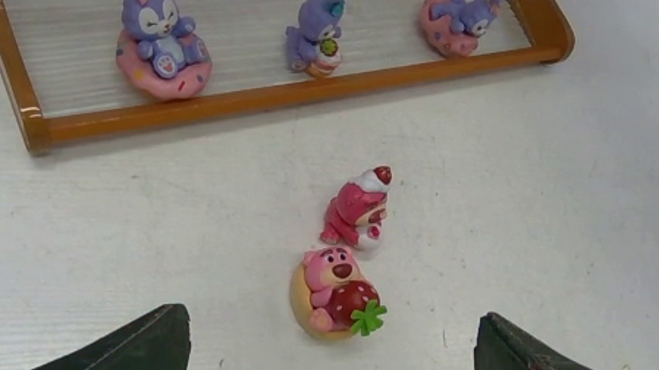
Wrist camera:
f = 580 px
- Along the approach axis, how far is the pink toy @ (357,213) ahead of the jaws?
- ~7.2 inches
- Q: lateral offset of the pink toy @ (357,213) from the end effector's fingertips.
- 0.3 inches to the right
